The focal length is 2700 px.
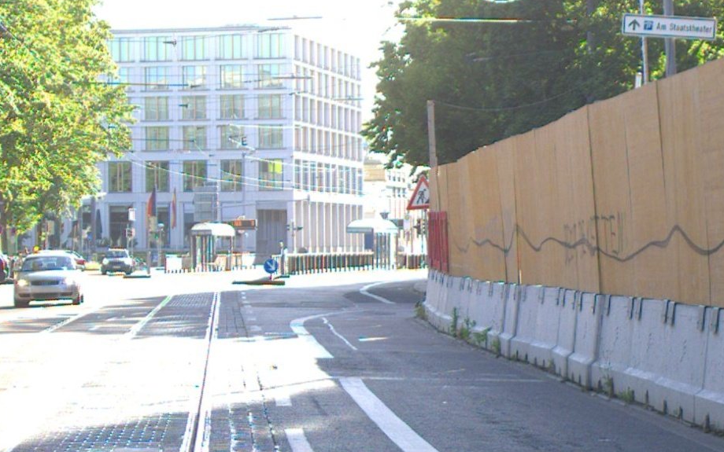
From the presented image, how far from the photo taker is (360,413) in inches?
951

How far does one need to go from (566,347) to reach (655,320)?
659 cm

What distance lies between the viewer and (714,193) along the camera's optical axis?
918 inches

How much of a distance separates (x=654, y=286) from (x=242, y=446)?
824cm

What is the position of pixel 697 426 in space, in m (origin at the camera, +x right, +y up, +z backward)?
(2.87, -1.70, -23.14)

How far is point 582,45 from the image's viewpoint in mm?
70856

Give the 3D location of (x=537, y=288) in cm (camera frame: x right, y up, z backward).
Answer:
(247, -88, -3833)

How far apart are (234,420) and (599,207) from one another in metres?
8.58

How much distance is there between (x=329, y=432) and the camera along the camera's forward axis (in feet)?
70.8

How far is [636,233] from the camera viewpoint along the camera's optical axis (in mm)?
28097

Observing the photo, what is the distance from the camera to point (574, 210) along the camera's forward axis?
3371cm

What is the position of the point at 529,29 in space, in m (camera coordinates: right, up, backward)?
(4.31, 5.05, -70.03)

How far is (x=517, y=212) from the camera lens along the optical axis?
39.9 meters

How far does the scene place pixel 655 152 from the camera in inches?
1047

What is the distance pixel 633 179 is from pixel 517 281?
1251 centimetres

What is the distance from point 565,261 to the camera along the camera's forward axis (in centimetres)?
3514

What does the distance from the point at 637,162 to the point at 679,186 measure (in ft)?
8.40

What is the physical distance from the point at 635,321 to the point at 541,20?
42566mm
